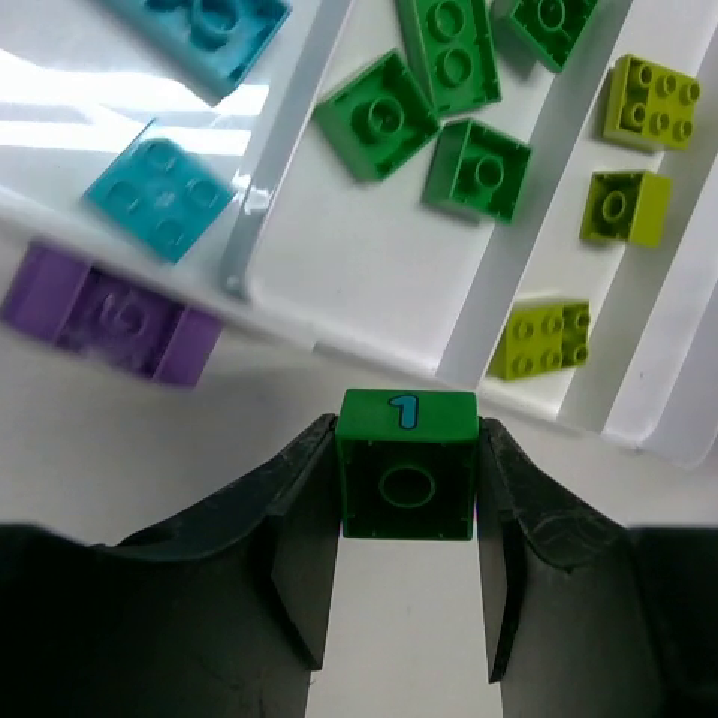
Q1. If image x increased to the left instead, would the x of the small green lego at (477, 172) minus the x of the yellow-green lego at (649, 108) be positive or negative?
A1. positive

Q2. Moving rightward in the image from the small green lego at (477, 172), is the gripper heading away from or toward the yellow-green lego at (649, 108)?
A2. toward

